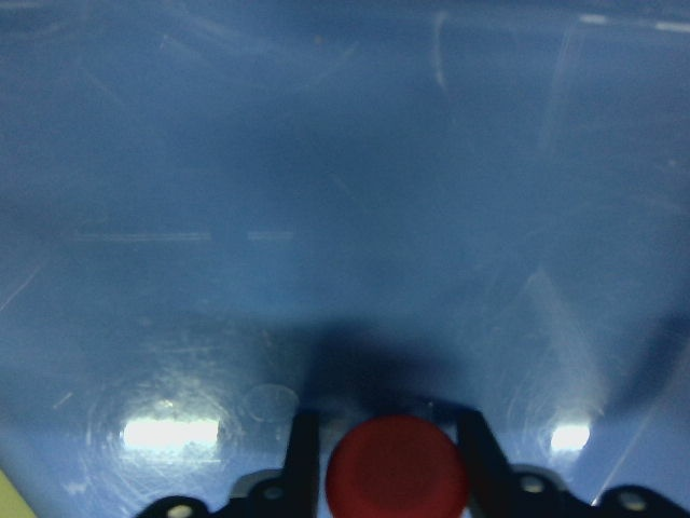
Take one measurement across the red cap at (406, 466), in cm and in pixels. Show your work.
Physical span ~ 3.5 cm
Edge pixels: (329, 466), (463, 466)
Apparent span = 463 - 329 = 134 px
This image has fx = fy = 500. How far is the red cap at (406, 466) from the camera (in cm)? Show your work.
Depth = focal length * physical span / apparent span = 500 * 3.5 / 134 = 13.1 cm
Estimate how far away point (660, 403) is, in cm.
14.8
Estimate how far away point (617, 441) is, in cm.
15.8
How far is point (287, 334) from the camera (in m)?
0.13
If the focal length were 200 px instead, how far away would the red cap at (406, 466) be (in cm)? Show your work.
Depth = focal length * physical span / apparent span = 200 * 3.5 / 134 = 5.2 cm
